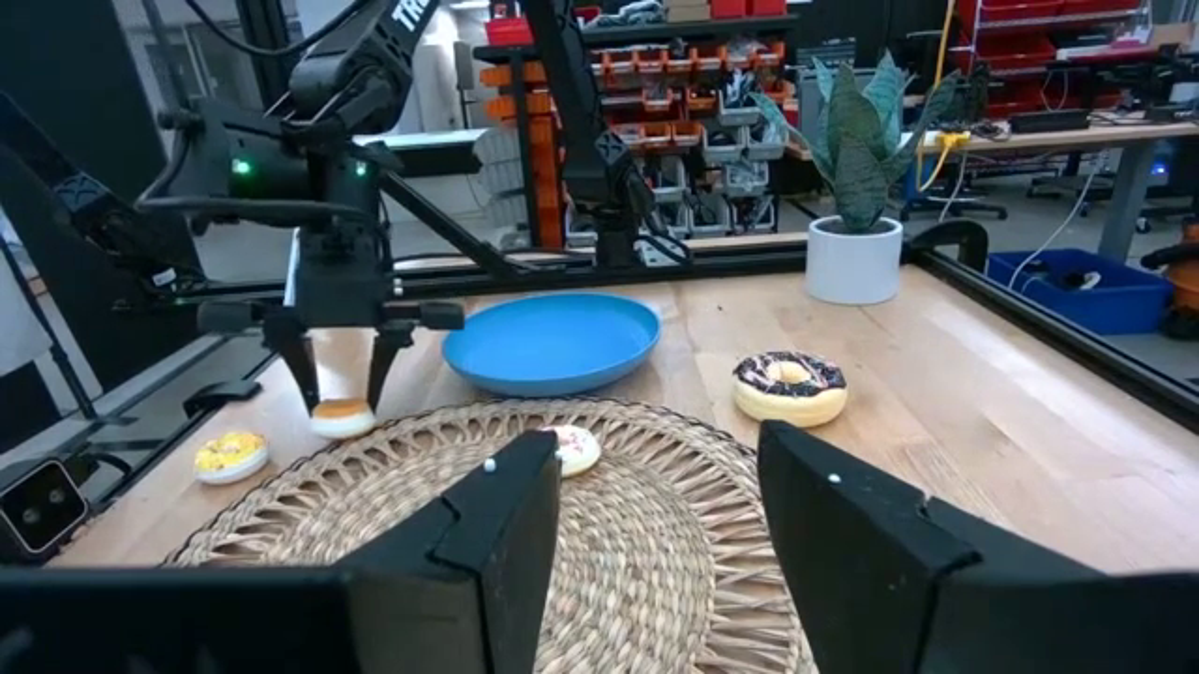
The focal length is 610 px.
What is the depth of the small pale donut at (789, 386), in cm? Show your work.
Physical size ≈ 7.6 cm
Edges: (735, 389), (845, 389)
Apparent size = 845 - 735 = 110 px
Distance = focal length * physical size / apparent size = 610 * 7.6 / 110 = 42.1 cm
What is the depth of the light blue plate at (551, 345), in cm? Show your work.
Physical size ≈ 18.4 cm
Edges: (444, 345), (652, 345)
Apparent size = 652 - 444 = 208 px
Distance = focal length * physical size / apparent size = 610 * 18.4 / 208 = 54.0 cm
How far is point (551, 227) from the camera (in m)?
2.539
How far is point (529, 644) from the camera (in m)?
0.082
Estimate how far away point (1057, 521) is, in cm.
32.9
